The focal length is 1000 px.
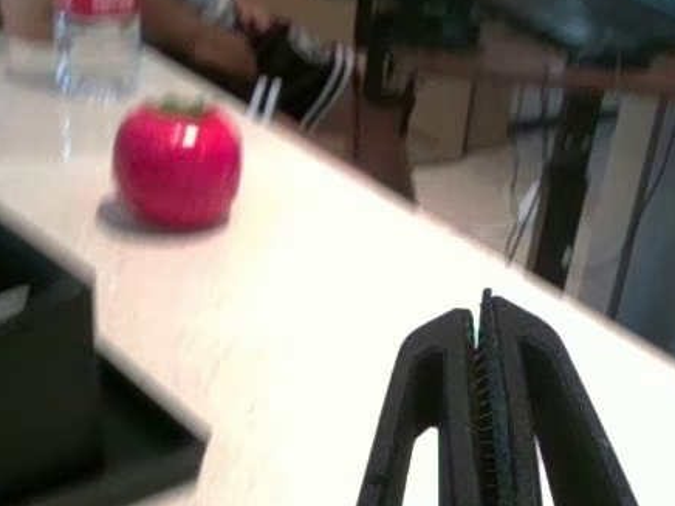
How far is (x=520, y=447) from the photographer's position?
96 millimetres

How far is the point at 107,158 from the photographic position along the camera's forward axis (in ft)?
2.30

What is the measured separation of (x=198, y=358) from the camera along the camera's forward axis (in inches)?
18.47

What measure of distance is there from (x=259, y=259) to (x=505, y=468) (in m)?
0.48

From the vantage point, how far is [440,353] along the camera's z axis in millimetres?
111

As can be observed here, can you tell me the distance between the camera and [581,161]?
58.89 inches

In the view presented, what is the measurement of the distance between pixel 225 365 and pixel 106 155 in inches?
11.49

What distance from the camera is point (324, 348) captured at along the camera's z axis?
484 millimetres

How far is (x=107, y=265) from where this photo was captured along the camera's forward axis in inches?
21.74

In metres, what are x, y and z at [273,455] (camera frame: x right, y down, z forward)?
(-0.026, 0.083, 0.401)

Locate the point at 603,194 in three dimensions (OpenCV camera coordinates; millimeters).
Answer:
(496, -108, 1855)

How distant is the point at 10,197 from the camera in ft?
2.06

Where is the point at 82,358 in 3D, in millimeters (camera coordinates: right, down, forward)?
(-87, 37, 343)

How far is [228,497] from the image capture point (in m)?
0.38
